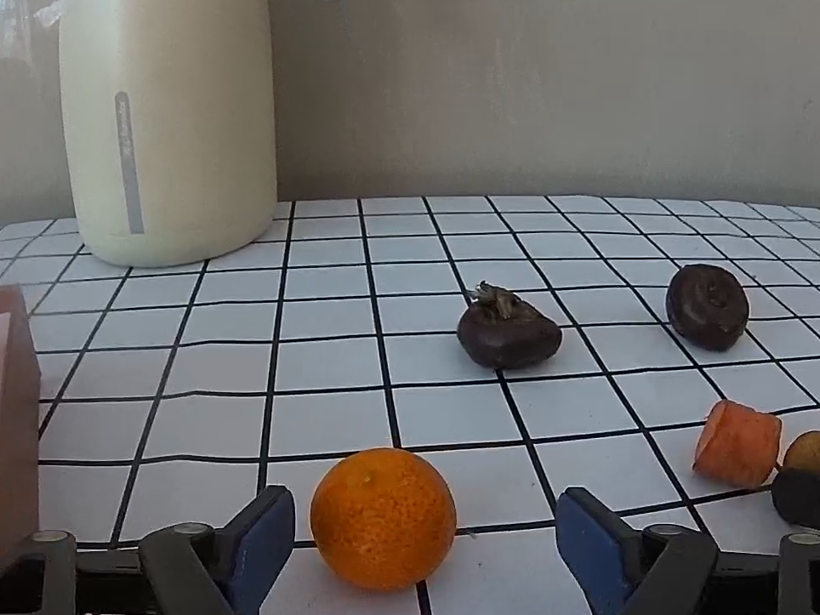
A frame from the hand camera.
From the image, the width of the mandarin is estimated at 39 millimeters.
Comparing how far the grid-patterned tablecloth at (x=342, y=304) and the mandarin are from the camera, the farther is the grid-patterned tablecloth.
Seen from the camera, the cream thermal jug lies at a depth of 290 millimeters.
